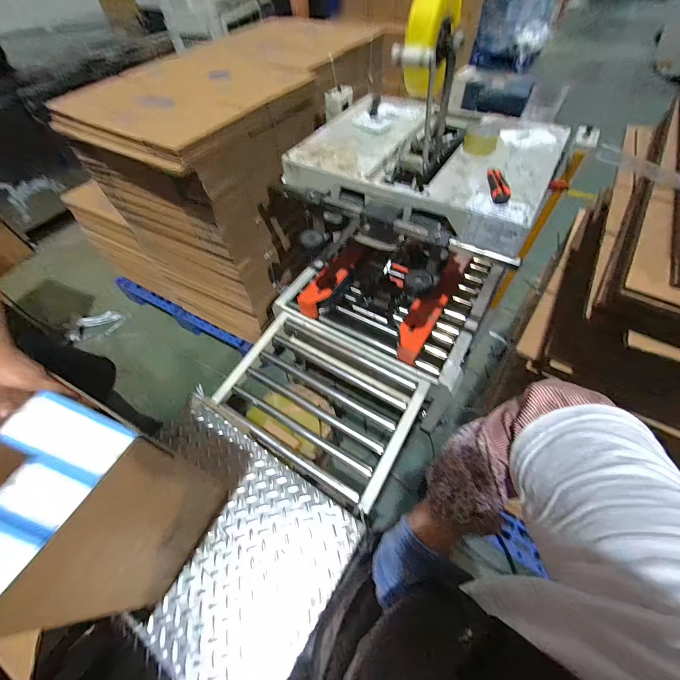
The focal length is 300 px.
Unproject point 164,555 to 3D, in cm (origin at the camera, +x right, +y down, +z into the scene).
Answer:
(-42.4, 52.2, 73.5)

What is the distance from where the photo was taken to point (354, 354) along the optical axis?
3.586 feet

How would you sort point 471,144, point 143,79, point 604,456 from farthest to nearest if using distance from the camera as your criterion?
point 143,79 > point 471,144 > point 604,456

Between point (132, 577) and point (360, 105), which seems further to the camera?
point (360, 105)

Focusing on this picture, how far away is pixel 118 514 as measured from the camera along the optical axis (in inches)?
19.38

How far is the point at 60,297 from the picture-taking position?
188.6 centimetres

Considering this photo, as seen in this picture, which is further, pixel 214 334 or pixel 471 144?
pixel 214 334

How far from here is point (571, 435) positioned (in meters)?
0.24

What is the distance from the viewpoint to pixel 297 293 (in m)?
1.21

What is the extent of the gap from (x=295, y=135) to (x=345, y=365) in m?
0.82

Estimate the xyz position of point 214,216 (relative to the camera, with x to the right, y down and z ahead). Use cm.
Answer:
(-38.3, -37.6, 92.5)

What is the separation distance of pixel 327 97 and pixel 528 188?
2.437 ft

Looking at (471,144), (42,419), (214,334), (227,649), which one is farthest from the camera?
(214,334)

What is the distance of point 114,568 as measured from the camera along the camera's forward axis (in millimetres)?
524

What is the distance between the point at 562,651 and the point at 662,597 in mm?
54

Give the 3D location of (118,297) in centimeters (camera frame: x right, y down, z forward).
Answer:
(-138.8, -26.7, 190.7)

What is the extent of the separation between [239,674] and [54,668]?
78.7 centimetres

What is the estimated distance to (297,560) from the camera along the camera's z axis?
742 mm

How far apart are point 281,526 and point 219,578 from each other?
0.570ft

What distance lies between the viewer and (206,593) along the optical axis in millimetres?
710

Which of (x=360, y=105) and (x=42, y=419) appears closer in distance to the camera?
(x=42, y=419)

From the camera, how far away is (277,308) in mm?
1201

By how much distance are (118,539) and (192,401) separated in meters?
0.51
